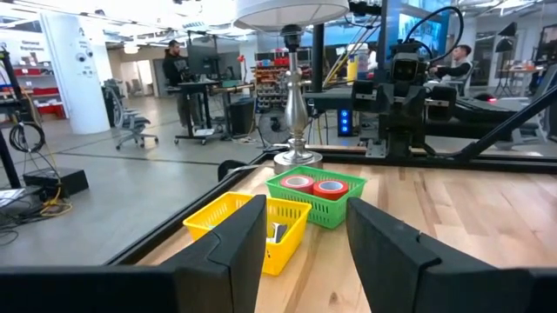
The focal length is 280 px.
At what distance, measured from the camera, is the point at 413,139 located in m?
0.692

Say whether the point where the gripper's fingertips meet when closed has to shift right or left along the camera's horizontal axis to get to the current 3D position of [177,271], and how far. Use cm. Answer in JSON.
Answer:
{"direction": "left", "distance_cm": 2.4}

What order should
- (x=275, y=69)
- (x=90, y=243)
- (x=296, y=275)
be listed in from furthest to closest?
(x=275, y=69), (x=90, y=243), (x=296, y=275)

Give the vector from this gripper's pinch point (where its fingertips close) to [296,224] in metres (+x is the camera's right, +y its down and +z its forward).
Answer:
(0.011, 0.070, 0.282)

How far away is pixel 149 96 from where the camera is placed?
5215mm

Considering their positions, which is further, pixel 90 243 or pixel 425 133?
pixel 90 243

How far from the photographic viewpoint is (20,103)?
2.991 metres

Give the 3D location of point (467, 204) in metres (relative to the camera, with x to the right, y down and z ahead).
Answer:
(0.340, 0.081, 0.508)

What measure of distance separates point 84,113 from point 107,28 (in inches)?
59.48

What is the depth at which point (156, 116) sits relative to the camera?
488.8 centimetres

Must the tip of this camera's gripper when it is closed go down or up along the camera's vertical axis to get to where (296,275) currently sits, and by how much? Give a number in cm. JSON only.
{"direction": "down", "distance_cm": 12.9}

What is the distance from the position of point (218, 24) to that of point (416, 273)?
16.100ft

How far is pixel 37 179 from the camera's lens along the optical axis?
110.75 inches

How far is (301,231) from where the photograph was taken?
0.419 m

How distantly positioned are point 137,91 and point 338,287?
5.520 meters

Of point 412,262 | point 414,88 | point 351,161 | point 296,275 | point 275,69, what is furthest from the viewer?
point 275,69

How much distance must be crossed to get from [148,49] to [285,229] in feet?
17.492

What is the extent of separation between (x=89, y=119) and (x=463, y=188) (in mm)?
5026

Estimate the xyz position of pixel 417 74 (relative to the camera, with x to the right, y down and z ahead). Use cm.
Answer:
(26.1, -16.5, 53.5)

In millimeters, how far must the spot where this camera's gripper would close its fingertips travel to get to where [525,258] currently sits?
407

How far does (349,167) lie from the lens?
74.4 cm

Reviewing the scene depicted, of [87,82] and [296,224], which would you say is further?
[87,82]

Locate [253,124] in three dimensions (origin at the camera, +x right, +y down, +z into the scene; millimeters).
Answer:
(-393, -516, 4082)

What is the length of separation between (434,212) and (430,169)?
0.702ft

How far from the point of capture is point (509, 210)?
18.75 inches

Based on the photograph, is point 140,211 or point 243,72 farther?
point 243,72

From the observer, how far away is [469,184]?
585 millimetres
